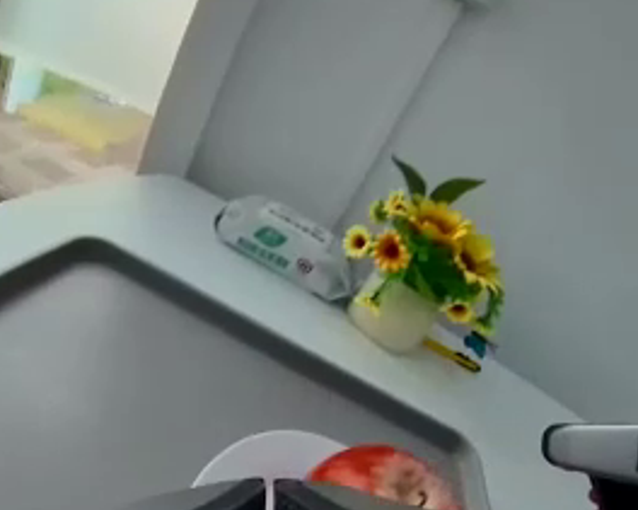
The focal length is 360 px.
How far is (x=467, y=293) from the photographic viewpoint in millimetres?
371

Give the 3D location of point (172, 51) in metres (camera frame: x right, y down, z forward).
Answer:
(-0.354, -0.532, 0.843)

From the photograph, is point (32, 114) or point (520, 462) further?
point (32, 114)

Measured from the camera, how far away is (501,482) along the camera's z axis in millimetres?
314

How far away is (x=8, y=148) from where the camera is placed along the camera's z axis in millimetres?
464

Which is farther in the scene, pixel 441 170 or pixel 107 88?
pixel 107 88

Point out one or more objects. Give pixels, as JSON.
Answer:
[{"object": "apple", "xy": [390, 477]}, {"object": "plate", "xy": [250, 467]}]

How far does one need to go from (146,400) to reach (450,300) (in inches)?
12.07

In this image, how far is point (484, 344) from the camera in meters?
0.412

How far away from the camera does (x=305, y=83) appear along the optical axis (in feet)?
1.900

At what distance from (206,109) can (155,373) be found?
500mm

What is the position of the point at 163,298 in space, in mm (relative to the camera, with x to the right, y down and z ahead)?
(-123, 33, 271)

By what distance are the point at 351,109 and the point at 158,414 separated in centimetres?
54.2

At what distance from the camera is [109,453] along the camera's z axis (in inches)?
5.89

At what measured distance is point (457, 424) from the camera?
14.34 inches

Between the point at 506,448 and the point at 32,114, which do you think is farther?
the point at 32,114

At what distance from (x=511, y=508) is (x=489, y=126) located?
54.3 cm

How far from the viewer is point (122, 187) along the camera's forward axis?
438 mm
